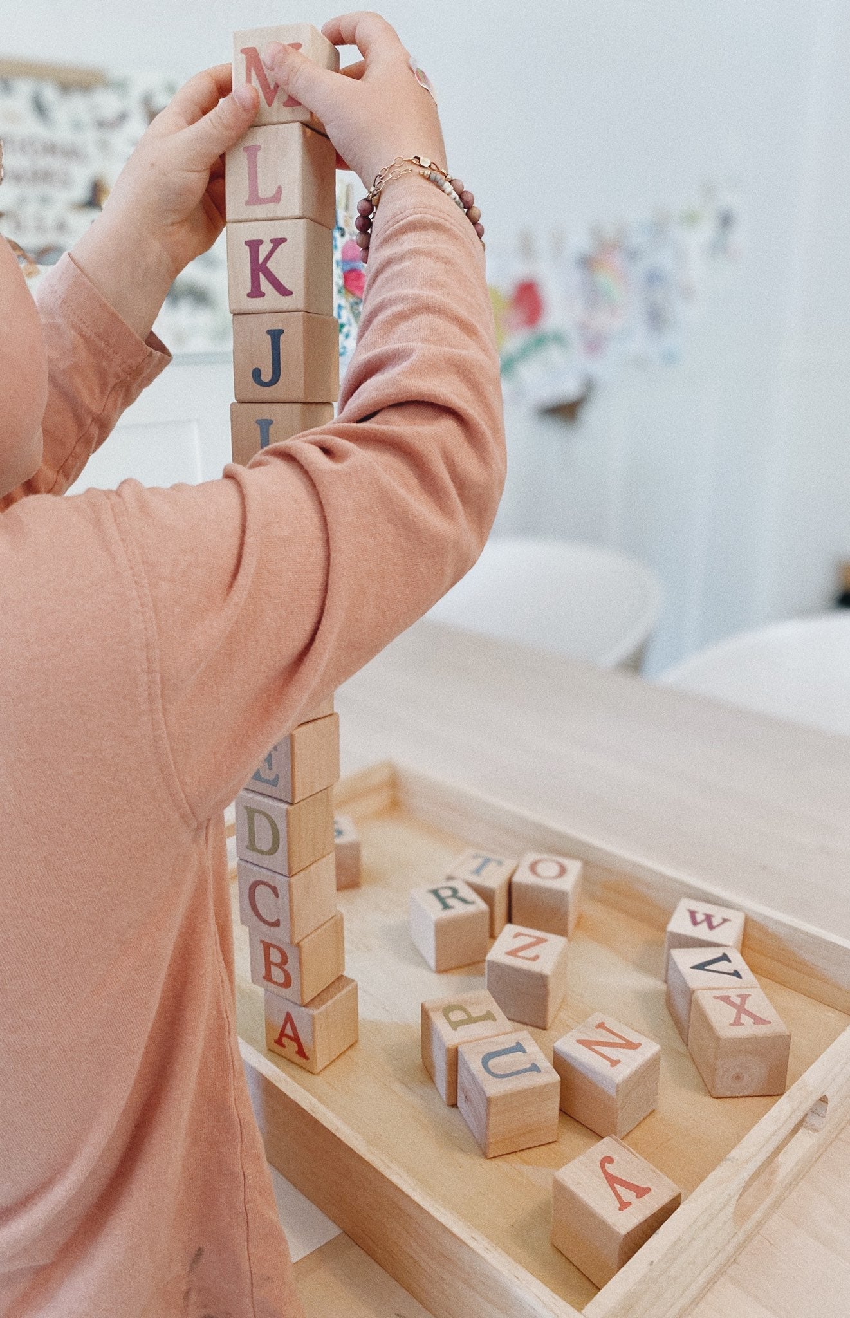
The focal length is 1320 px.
Compare the depth of the spot at pixel (760,872) and the wooden alphabet block seen at (608,1207). Which is farther?
Probably the spot at pixel (760,872).
How far off is the beaded bracelet seen at (427,173) from whoever took this picture?
0.566 m, roughly.
Compute the depth of the white chair seen at (558,600) in camera coordinates.
Somewhere near 2.200 m.
How far off is the block with letter d seen at (284,831) from whoever took this picture?
Depth: 0.668 m.
